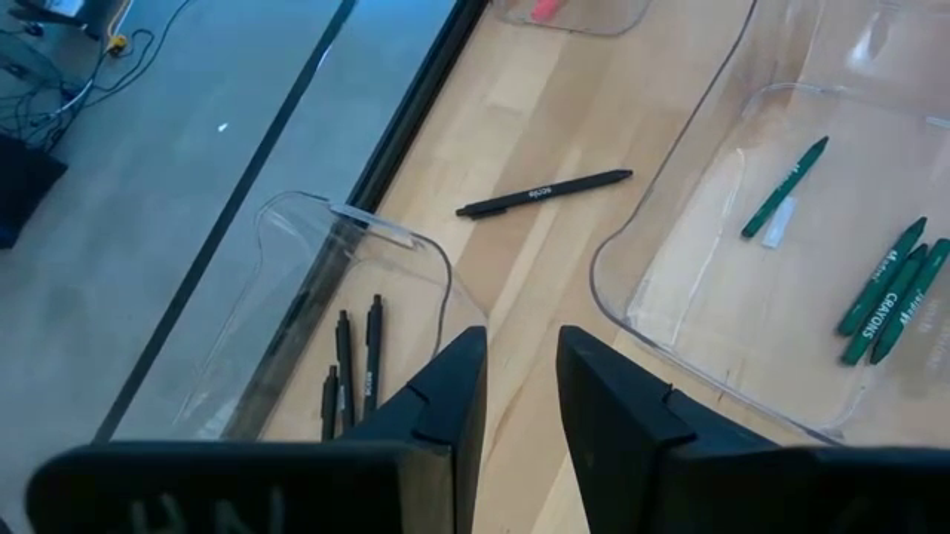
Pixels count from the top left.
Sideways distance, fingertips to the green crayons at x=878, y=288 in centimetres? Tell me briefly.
23.5 centimetres right, more or less.
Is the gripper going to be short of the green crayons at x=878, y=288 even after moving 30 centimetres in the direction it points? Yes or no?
no
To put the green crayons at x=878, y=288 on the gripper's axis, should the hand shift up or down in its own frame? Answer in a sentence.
Shift down.
